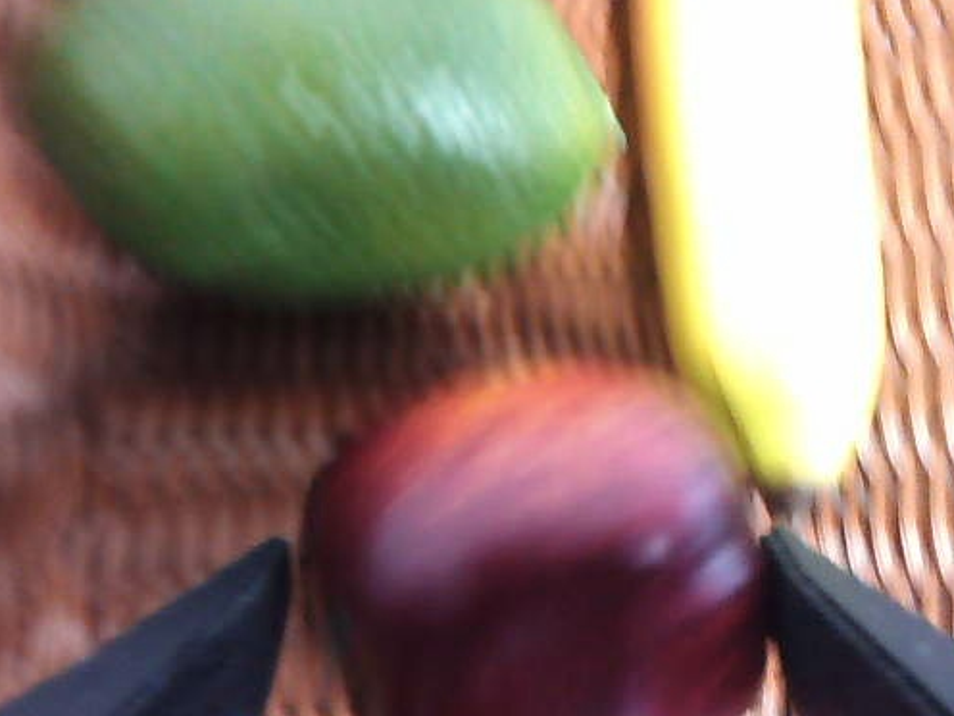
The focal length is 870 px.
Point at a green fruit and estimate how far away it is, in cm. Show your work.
Position in the image: (316, 118)
Endpoints: (34, 81), (620, 131)
Size in pixels = √((620 - 34)² + (131 - 81)²) = 588 px
Actual size ≈ 8.3 cm
Depth = focal length × actual size / size in pixels = 870 × 8.3 / 588 = 12.3 cm
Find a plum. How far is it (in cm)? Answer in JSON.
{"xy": [535, 599], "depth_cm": 9.9}
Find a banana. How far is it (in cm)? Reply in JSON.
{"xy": [754, 178], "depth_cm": 14.8}
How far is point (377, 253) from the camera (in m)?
0.125
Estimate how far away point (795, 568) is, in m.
0.109
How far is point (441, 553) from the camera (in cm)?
10.1
